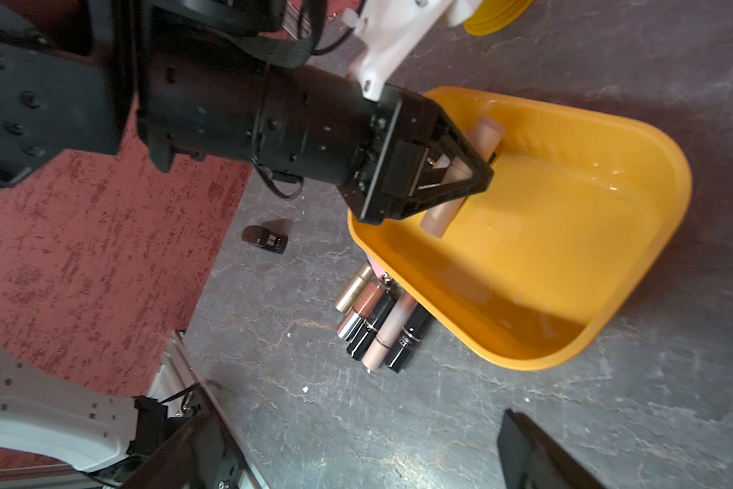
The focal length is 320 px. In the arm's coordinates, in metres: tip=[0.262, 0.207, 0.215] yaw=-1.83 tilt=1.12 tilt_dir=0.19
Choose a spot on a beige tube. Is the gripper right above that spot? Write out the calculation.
Beige tube: at (485, 136)
Spot straight below the gripper: (549, 436)
Gap right in the image ≈ 0.026 m (measured in the arm's xy plane; from this camera angle, the point appears left of the landing spot)
Gap up in the image ≈ 0.175 m
Image right, in the arm's axes = (cos(yaw), sin(yaw)) = (cos(-1.83), sin(-1.83)) = (-0.256, -0.967)
Image up, in the arm's axes = (-sin(yaw), cos(yaw)) = (0.967, -0.256)
Move = gap right × image right + gap up × image up = 0.026 × (-0.256, -0.967) + 0.175 × (0.967, -0.256) = (0.163, -0.070) m
Goal = tip + move = (0.262, 0.207) + (0.163, -0.070) = (0.425, 0.137) m
Distance to move = √(0.163² + (-0.070)²) = 0.177 m
Lined up (within 0.02 m)? 0.177 ≥ 0.02, so no
